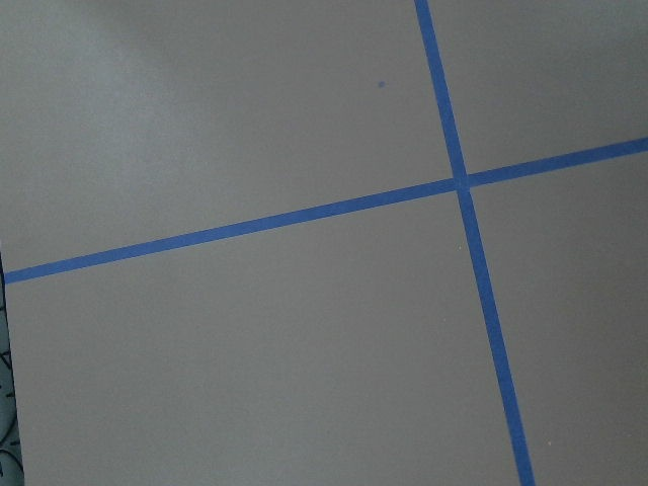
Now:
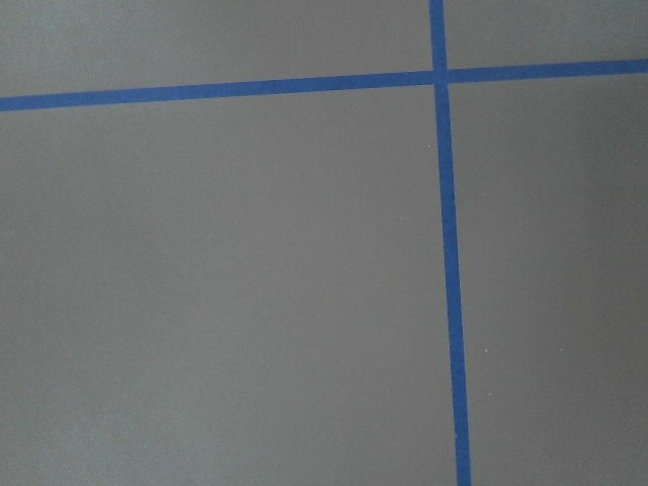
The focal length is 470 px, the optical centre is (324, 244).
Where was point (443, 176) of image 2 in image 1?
[479, 273]
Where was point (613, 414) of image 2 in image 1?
out of view
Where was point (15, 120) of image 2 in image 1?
[101, 271]
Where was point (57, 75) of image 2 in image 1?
[131, 229]
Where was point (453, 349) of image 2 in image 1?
[515, 441]
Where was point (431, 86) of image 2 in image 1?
[454, 192]
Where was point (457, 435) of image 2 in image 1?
out of view
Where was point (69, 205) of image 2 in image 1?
[150, 338]
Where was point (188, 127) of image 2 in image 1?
[243, 258]
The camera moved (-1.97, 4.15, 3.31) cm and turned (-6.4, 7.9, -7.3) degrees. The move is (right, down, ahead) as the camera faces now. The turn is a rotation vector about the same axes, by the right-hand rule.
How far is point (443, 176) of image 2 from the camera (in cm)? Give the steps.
In image 1: (479, 273)
Lens distortion: small
Corrected for the turn = (479, 273) rotated by (6.4, -7.9, 7.3) degrees = (408, 235)
Parallax in y = 235 − 176 = 59 px
Pixels from centre = 235 − 244 = -9 px
Depth = (focal length × move down − pixels from centre × move ahead) ÷ parallax = (470 × 4.15 − (-9) × 3.31) ÷ 59 = (1950.5 − (-29.79)) ÷ 59 = 1980.29 ÷ 59 = 33.6 cm
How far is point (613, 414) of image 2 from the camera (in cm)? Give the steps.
In image 1: out of view, so can't triangulate
Estimated depth ≈ 33.7 cm
